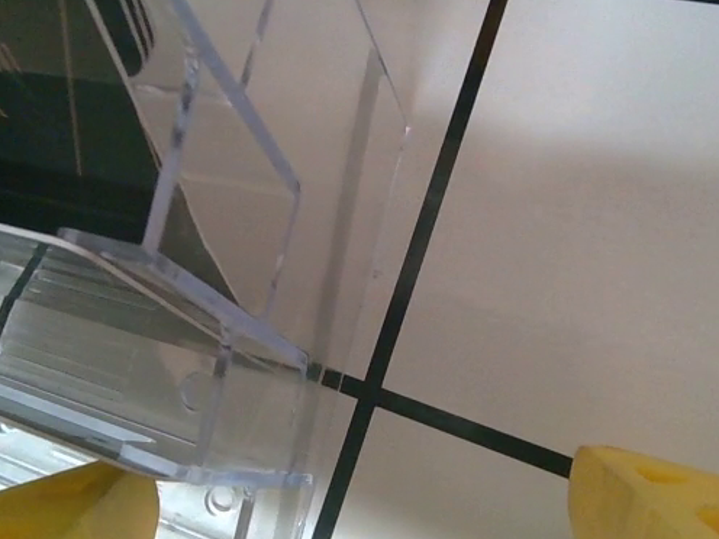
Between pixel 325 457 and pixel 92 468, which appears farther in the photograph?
pixel 325 457

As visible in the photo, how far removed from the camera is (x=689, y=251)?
111mm

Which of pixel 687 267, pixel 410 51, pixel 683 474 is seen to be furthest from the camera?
pixel 410 51

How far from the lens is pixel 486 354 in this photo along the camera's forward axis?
117mm

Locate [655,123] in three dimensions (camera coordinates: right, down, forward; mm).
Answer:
(60, -29, 116)

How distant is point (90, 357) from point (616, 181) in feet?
0.42

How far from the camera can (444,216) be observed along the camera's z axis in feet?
0.41

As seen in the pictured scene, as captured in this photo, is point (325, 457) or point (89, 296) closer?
point (325, 457)

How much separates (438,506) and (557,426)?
0.03m

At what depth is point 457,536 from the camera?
11.2cm

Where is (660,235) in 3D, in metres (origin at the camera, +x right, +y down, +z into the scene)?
(0.059, -0.007, 0.112)

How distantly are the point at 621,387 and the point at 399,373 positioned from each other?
4.3 centimetres

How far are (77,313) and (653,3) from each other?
0.15 meters

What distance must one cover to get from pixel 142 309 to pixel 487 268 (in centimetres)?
8.2

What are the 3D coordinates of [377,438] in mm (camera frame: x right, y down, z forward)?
(4, 35, 119)

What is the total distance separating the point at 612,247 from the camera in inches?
4.50

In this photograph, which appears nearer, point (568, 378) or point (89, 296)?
point (568, 378)

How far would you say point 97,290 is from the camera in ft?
0.47

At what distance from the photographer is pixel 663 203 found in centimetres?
11.3

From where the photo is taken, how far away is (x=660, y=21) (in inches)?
4.72

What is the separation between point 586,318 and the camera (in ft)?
0.37

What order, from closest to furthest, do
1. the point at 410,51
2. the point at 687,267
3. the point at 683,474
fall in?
1. the point at 683,474
2. the point at 687,267
3. the point at 410,51

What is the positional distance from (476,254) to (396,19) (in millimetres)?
60
